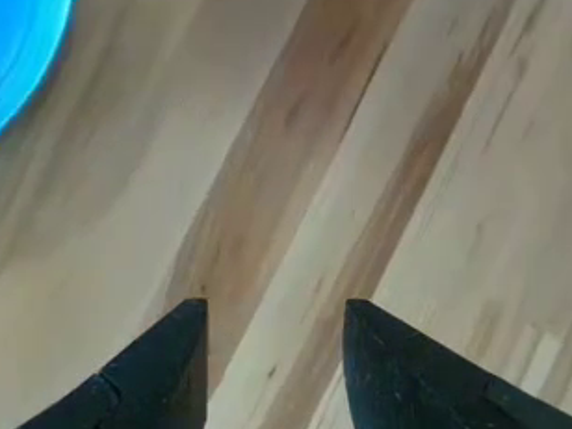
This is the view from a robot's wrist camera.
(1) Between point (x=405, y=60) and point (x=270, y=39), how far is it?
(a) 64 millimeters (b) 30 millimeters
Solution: a
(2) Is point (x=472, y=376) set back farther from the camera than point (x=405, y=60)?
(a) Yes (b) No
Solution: b
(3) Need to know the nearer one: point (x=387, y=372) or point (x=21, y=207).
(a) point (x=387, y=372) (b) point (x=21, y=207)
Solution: a
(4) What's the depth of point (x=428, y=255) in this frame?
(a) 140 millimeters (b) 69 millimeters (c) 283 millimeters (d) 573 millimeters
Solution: c
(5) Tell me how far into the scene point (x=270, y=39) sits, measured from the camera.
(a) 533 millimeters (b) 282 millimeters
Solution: b
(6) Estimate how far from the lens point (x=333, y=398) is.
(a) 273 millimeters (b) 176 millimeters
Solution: a
